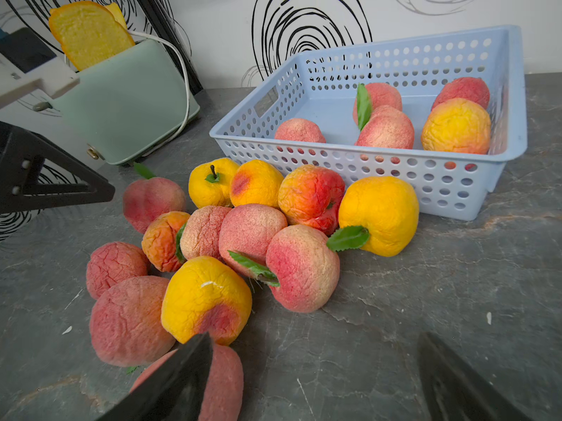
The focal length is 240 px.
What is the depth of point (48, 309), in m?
0.309
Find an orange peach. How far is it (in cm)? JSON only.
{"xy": [158, 243], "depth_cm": 25.9}
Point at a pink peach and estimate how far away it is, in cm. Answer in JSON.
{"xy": [118, 262], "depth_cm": 25.8}
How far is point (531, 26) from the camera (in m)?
0.365
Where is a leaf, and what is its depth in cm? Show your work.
Pixel: (350, 237)
Endpoints: (327, 241), (369, 234)
Span in pixels = √((369 - 327)² + (241 - 234)²) = 43 px
Physical span ≈ 3.9 cm
Depth = focal length · physical span / span in pixels = 240 · 3.9 / 43 = 21.8 cm
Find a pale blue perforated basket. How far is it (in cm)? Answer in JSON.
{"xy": [310, 88], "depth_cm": 47.9}
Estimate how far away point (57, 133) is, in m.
0.545
